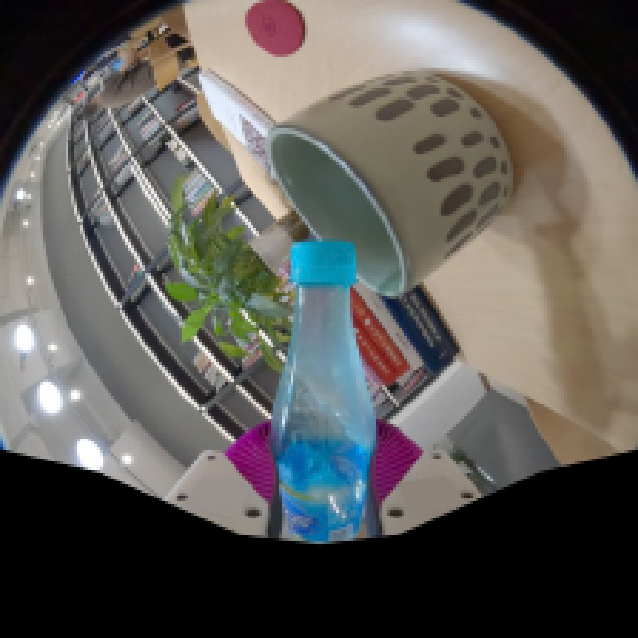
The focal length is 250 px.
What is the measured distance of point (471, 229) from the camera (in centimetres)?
8.2

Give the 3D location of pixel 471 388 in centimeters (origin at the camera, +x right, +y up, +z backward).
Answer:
(143.5, -66.9, -197.6)

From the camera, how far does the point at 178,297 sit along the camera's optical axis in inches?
18.73

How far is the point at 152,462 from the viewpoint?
5.659ft

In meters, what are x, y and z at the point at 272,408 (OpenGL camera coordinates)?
(-0.395, -0.742, -1.928)

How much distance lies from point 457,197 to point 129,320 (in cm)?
217.1

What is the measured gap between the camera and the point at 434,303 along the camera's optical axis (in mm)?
282

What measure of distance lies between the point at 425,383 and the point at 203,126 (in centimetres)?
318.5

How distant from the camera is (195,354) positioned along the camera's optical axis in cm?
192.9

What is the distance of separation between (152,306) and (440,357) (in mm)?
2224

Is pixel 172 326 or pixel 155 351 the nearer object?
pixel 155 351

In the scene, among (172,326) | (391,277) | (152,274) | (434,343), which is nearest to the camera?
(391,277)

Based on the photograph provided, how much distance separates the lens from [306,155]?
111 mm

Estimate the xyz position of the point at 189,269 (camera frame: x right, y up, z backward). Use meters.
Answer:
(-0.231, 0.087, -0.392)

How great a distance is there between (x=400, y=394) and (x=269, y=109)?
2302mm

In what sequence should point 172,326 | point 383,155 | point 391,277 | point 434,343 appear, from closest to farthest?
point 383,155, point 391,277, point 434,343, point 172,326

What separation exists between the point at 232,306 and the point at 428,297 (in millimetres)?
345

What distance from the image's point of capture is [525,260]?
0.366 ft

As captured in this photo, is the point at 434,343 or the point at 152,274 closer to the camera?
the point at 434,343

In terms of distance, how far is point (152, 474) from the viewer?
5.256 ft

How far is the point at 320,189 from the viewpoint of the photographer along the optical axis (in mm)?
132

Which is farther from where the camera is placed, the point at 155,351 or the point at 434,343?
the point at 155,351

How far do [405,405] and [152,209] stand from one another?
2.837 metres
